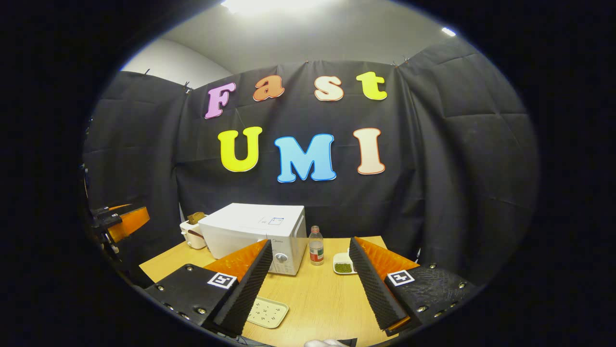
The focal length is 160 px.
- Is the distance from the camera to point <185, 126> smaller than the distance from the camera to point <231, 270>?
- No
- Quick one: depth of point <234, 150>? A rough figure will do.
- Around 36 inches
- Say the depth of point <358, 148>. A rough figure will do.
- Around 32 inches
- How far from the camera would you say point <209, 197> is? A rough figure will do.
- Around 36 inches
